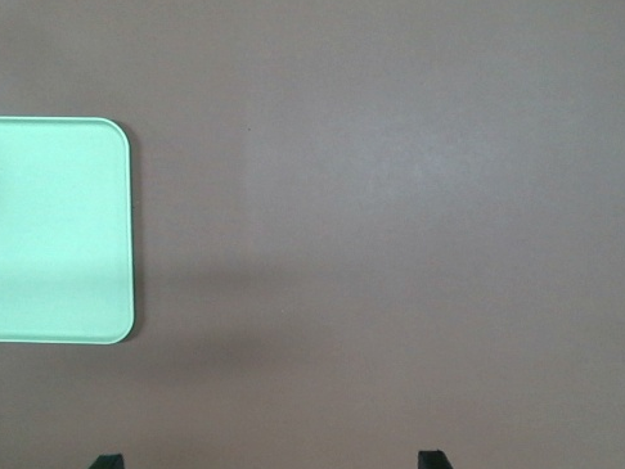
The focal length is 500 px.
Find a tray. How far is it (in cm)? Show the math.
Pixel: (12, 206)
Opposite edges: (9, 340), (14, 117)
Size in the image = sqrt((14 - 9)^2 + (340 - 117)^2) = 223 px
Actual size: about 26.7 cm
Distance = focal length * actual size / size in the image = 500 * 26.7 / 223 = 59.9 cm
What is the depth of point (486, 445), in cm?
61.7
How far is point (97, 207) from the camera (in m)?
0.58
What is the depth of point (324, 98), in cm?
56.5
